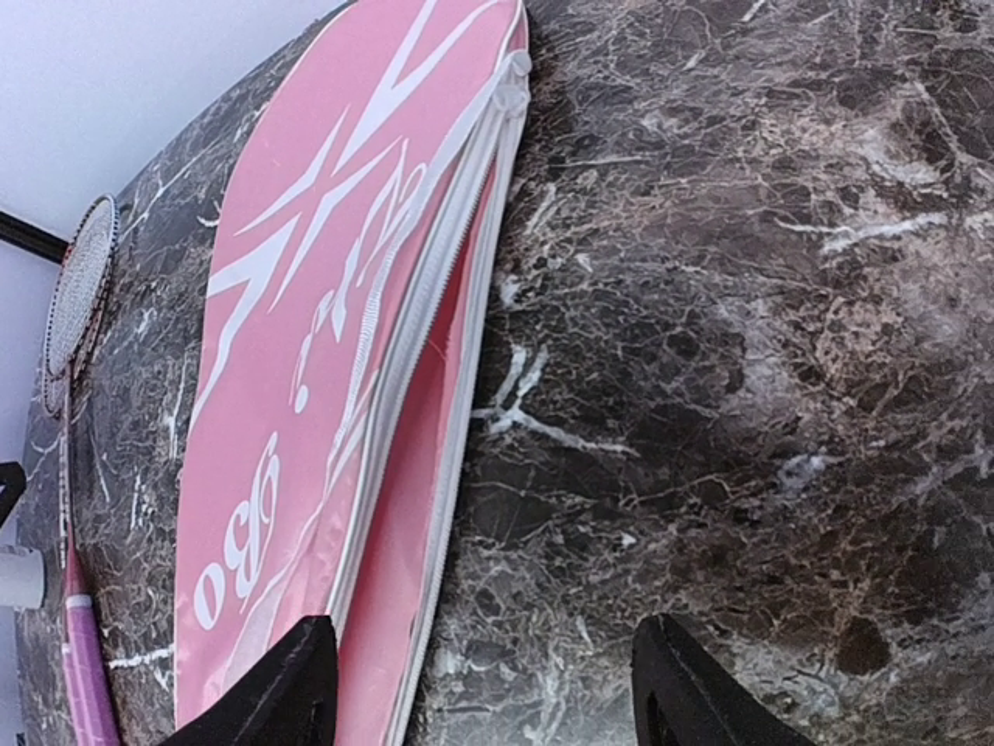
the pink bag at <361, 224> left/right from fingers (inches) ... 2.3 to the left
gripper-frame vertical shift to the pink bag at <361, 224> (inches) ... 1.9 up
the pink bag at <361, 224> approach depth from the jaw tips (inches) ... 7.1
